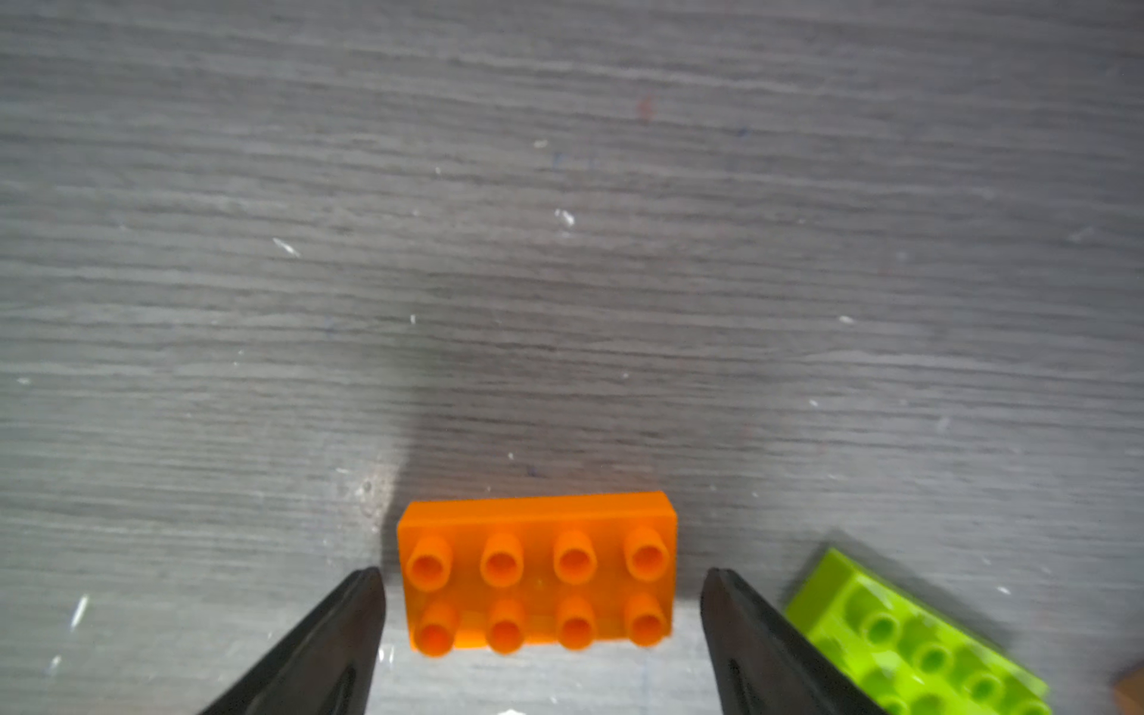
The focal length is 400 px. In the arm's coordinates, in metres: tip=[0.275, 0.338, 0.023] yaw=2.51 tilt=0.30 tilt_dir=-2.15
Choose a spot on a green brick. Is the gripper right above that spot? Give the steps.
Green brick: pixel (917, 644)
Spot straight below the gripper: (558, 588)
Offset right in the picture ≈ 0.084 m
Offset up in the picture ≈ -0.010 m
Picture right, in the arm's axes = (cos(yaw), sin(yaw)) = (cos(2.51), sin(2.51)) = (-0.807, 0.590)
Picture up, in the arm's axes = (-sin(yaw), cos(yaw)) = (-0.590, -0.807)
Move = offset right × picture right + offset up × picture up = 0.084 × (-0.807, 0.590) + (-0.010) × (-0.590, -0.807) = (-0.062, 0.058) m
Target = tip + move = (0.275, 0.338) + (-0.062, 0.058) = (0.213, 0.396) m
Distance to move = √((-0.062)² + 0.058²) = 0.085 m
Lined up (within 0.02 m)? 0.085 ≥ 0.02, so no
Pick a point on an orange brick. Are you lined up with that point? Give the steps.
Orange brick: pixel (537, 580)
Spot straight below the gripper: (558, 588)
Offset right in the picture ≈ -0.005 m
Offset up in the picture ≈ 0.006 m
Picture right, in the arm's axes = (cos(yaw), sin(yaw)) = (cos(2.51), sin(2.51)) = (-0.807, 0.590)
Picture up, in the arm's axes = (-sin(yaw), cos(yaw)) = (-0.590, -0.807)
Move = offset right × picture right + offset up × picture up = -0.005 × (-0.807, 0.590) + 0.006 × (-0.590, -0.807) = (0.000, -0.008) m
Target = tip + move = (0.275, 0.338) + (0.000, -0.008) = (0.275, 0.330) m
Distance to move = √(0.000² + (-0.008)²) = 0.008 m
Lined up (within 0.02 m)? 0.008 < 0.02, so yes
